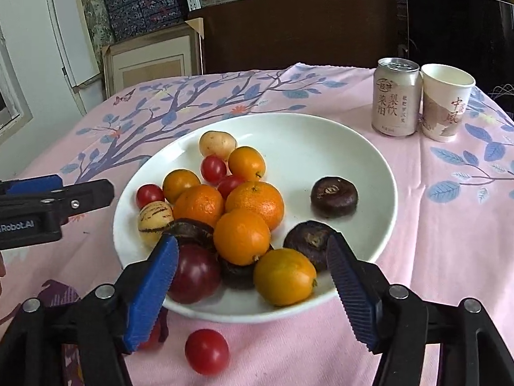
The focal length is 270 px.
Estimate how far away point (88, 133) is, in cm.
48.1
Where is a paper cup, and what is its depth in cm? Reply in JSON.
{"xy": [447, 86], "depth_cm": 23.6}
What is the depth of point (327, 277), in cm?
16.9
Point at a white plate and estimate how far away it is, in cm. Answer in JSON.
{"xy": [302, 148], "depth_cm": 30.7}
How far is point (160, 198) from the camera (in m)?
0.249
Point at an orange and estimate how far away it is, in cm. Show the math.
Position in the image: (240, 236)
Opposite edges: (219, 254), (263, 219)
Size in pixels = √((263 - 219)² + (254 - 219)²) = 56 px
Actual size ≈ 3.6 cm
Depth = focal length · actual size / size in pixels = 270 · 3.6 / 56 = 17.4 cm
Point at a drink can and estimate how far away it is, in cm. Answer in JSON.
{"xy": [398, 80], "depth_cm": 27.1}
